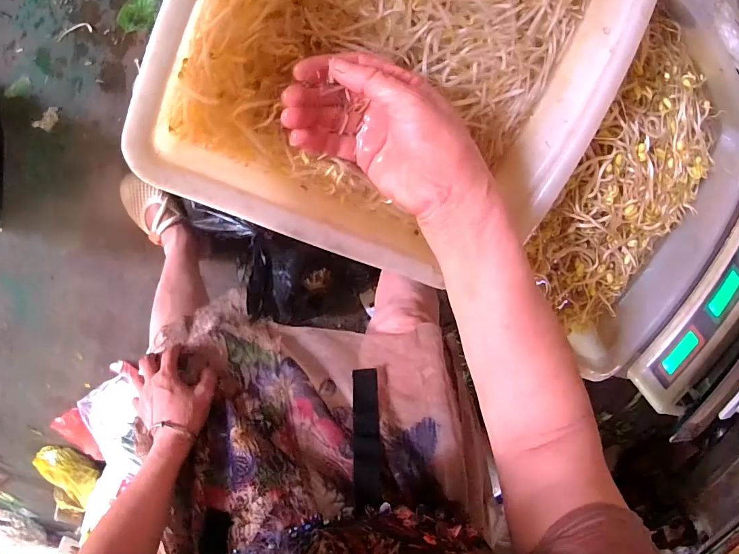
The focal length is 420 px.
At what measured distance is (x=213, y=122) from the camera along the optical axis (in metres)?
0.27

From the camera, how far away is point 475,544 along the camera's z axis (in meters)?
0.28

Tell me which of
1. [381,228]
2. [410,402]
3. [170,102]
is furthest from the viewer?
[410,402]

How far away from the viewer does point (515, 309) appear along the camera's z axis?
0.900 ft

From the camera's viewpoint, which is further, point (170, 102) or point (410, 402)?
point (410, 402)

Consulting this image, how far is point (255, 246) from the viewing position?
653mm

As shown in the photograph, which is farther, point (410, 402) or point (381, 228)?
point (410, 402)

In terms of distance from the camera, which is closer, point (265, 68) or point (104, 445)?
point (265, 68)

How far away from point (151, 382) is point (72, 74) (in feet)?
1.97

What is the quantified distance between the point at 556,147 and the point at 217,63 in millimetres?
256

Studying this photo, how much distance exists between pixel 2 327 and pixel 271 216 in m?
1.15

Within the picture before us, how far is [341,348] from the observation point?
22.45 inches

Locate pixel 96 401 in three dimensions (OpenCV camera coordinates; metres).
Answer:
(-0.590, 0.288, 0.752)

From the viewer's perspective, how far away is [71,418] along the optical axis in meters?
1.02

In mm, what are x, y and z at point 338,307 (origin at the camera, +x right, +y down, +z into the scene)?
(-80, 80, 1089)

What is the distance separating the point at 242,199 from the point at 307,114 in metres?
0.07

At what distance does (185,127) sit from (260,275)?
15.38 inches

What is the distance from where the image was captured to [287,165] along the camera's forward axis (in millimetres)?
297

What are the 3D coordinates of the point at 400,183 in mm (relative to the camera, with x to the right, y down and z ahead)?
(22, -61, 270)

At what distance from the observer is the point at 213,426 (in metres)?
0.45

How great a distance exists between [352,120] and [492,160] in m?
0.13

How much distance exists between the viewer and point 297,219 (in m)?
0.28

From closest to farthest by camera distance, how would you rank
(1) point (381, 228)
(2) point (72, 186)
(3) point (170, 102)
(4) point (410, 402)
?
(3) point (170, 102), (1) point (381, 228), (4) point (410, 402), (2) point (72, 186)
